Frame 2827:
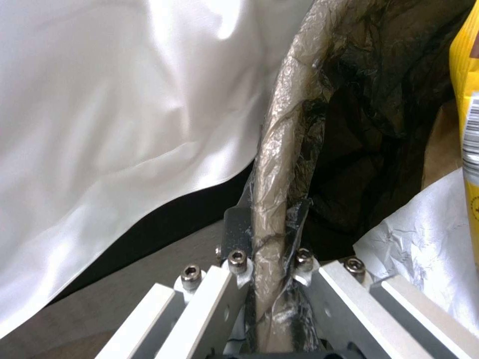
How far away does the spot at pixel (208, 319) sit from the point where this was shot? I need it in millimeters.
73
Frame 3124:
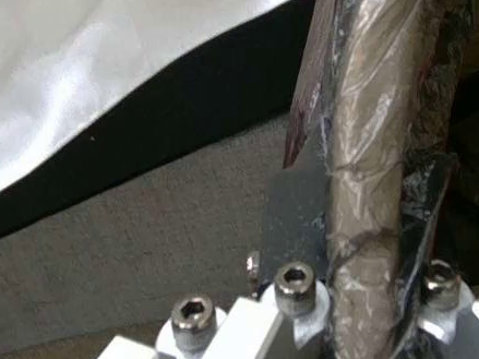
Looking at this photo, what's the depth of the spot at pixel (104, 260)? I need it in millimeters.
504
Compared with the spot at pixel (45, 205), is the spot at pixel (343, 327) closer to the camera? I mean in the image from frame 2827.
Yes.
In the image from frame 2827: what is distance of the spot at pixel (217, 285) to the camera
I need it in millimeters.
84
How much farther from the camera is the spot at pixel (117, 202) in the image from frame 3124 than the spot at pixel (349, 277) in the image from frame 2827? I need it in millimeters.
383
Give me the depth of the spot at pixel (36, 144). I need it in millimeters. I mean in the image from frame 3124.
267
